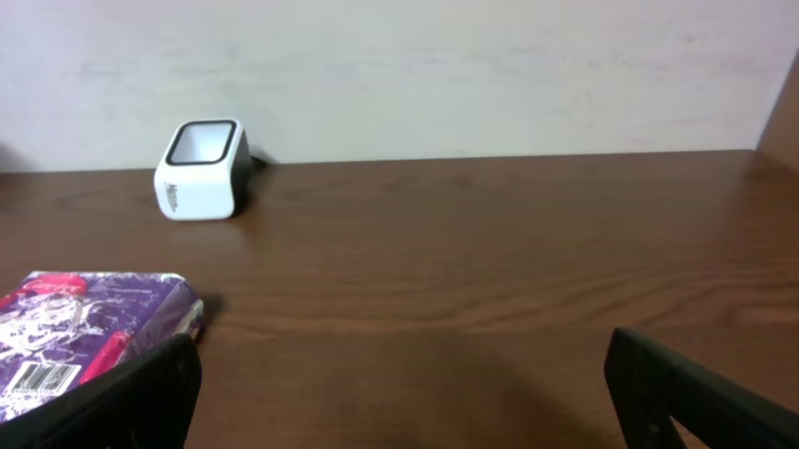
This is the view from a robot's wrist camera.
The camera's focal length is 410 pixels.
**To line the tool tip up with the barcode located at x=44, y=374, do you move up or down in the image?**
down

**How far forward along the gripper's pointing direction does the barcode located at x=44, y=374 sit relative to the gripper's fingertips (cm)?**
9.7

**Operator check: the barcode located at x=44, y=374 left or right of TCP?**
left

